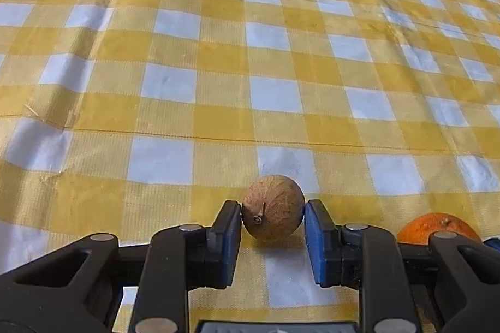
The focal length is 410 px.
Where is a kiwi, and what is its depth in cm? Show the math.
Position in the image: (272, 209)
Edge pixels: (268, 175), (278, 239)
Size in pixels = sqrt((278 - 268)^2 + (239 - 175)^2) = 65 px
Physical size: about 2.6 cm
Distance from the camera = focal length * physical size / size in pixels = 410 * 2.6 / 65 = 16.4 cm
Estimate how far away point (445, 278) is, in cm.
8.0
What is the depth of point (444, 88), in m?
0.29
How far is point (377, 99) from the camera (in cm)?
26.2
